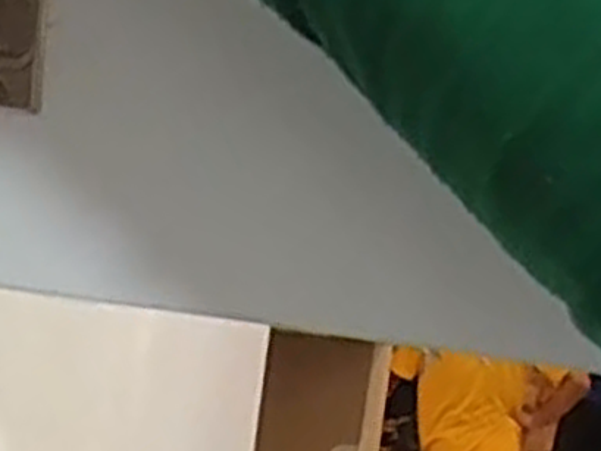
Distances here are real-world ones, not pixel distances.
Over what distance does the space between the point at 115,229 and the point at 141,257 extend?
1.4 cm

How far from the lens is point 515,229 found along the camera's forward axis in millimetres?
311

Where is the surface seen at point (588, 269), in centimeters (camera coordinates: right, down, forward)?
(7.5, 1.2, 29.8)

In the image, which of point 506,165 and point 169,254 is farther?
point 169,254

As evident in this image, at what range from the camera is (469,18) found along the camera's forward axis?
0.285 metres

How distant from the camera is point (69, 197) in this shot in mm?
422

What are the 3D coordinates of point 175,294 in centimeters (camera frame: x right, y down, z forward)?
(-4.8, 2.6, 42.5)

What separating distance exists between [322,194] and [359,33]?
106 mm

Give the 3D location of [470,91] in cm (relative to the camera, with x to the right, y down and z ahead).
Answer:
(4.3, -3.4, 29.1)

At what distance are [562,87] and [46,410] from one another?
0.365 m

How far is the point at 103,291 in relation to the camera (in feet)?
1.396

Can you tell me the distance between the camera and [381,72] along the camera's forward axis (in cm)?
31.3

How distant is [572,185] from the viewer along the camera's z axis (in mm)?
288

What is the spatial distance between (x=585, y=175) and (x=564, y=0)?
1.68 inches

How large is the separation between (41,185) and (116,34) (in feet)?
0.206

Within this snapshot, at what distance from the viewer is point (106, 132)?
0.419 m

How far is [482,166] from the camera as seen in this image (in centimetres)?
30.2

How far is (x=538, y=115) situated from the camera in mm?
284

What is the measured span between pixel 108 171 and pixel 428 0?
0.173 m
